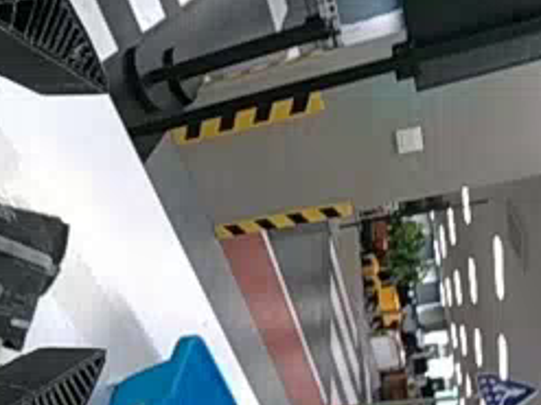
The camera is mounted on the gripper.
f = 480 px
* **the point at (325, 314) distance to camera:** 5.23 m
* **depth at the point at (228, 285):** 2.85 m
* **greater camera distance (the point at (292, 213), the point at (419, 114)):** the point at (292, 213)
* **the point at (312, 145) observed depth:** 2.44 m
* **the point at (443, 184) z distance from camera:** 2.47 m
* **the point at (294, 180) z-depth:** 2.55 m
* **Distance (the point at (419, 114), the point at (292, 213)):** 0.85 m
